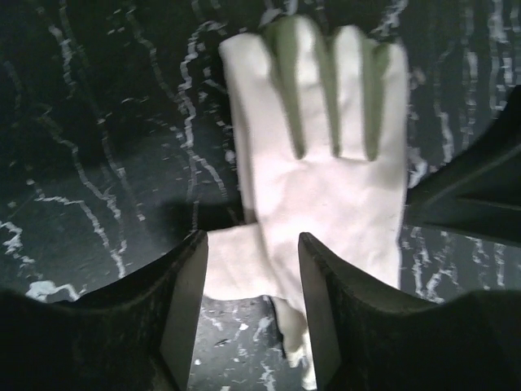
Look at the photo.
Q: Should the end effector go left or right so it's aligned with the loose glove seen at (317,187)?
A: right
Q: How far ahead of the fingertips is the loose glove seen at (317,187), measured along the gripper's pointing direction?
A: 6.9 cm
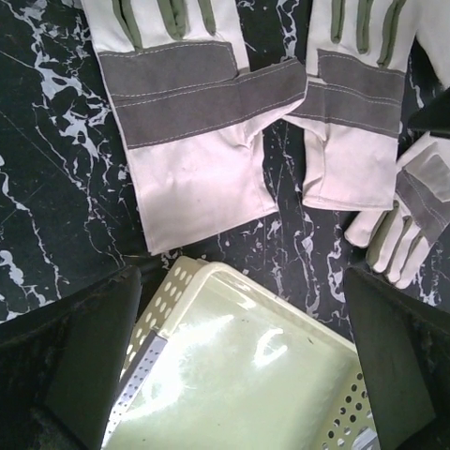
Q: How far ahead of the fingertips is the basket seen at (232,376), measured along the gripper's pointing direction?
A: 4.3 cm
